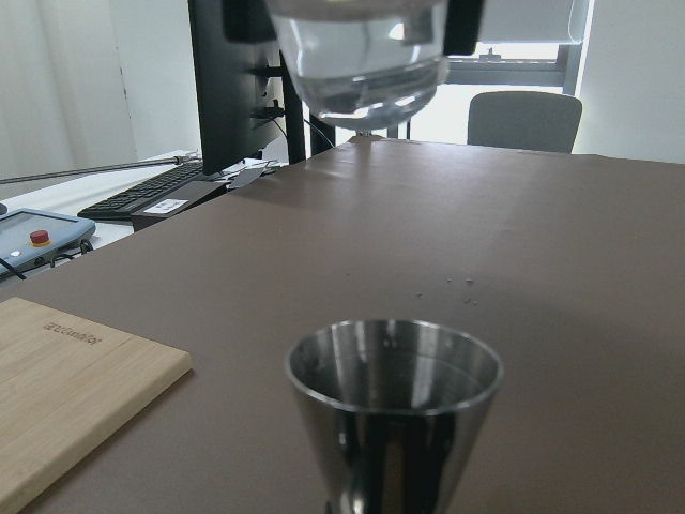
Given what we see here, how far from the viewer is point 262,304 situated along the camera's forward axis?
0.537 m

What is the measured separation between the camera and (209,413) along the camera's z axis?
0.384 metres

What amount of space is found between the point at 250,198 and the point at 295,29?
0.755 meters

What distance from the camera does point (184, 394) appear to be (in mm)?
406

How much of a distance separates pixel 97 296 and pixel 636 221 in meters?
0.750

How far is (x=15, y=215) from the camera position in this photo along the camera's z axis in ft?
3.367

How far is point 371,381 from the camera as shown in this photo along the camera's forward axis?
0.126 m

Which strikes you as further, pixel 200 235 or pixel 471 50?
pixel 200 235

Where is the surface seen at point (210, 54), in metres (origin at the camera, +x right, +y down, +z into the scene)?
(-0.226, -0.350, 0.847)

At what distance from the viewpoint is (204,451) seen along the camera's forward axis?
0.349m

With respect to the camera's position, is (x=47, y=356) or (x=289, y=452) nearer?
(x=289, y=452)

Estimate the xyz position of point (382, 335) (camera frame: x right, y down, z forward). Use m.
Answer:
(0.010, 0.020, 0.128)

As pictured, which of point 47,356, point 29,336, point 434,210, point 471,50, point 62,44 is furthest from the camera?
point 62,44

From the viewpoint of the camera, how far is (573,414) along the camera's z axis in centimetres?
37.8

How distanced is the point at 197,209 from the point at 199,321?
0.369 metres

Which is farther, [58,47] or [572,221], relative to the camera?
[58,47]

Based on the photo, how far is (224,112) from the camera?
3.025ft

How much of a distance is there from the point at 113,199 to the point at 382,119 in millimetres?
1117

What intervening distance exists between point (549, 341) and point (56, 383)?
1.403 ft

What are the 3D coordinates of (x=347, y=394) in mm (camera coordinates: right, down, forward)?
(1, 33, 122)

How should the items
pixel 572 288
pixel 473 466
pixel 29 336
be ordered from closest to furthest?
pixel 473 466 < pixel 29 336 < pixel 572 288

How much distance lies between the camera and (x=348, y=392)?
122 millimetres

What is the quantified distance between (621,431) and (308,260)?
0.391 m
